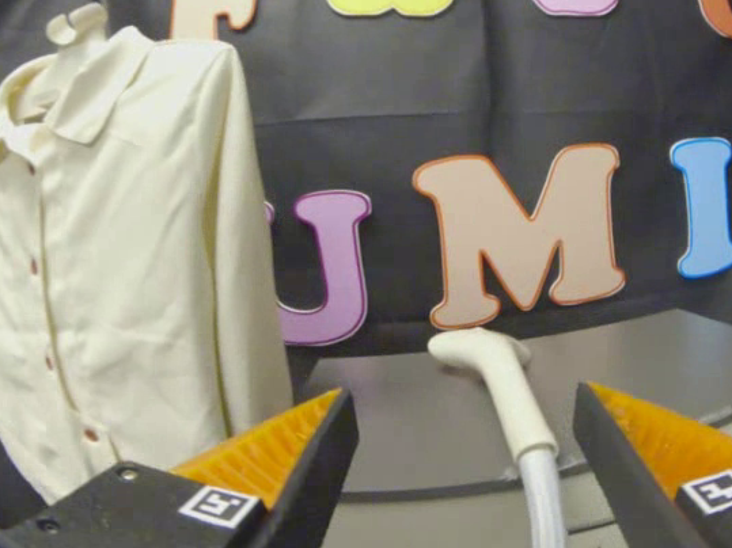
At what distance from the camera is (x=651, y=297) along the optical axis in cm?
61.5

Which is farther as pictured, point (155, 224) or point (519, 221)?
point (519, 221)

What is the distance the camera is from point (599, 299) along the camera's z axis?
625 mm

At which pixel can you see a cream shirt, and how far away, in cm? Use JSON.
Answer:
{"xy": [113, 247], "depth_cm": 29.6}

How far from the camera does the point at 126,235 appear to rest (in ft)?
0.967

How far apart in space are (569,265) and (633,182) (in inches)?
7.40

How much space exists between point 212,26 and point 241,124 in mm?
501

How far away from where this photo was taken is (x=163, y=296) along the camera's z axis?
0.292 metres

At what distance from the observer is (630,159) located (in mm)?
575

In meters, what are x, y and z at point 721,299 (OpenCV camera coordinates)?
(0.637, 0.086, 0.611)

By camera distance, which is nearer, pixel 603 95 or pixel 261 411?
pixel 261 411

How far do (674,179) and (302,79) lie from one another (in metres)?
0.640

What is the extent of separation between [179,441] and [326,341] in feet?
1.361

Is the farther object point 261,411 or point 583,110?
point 583,110

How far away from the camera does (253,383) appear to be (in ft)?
1.048

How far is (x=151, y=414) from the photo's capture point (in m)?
0.297

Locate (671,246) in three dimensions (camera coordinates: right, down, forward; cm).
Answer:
(49.6, -3.6, 59.3)

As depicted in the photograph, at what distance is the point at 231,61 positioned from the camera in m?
0.308

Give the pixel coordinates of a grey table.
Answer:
[676,370]
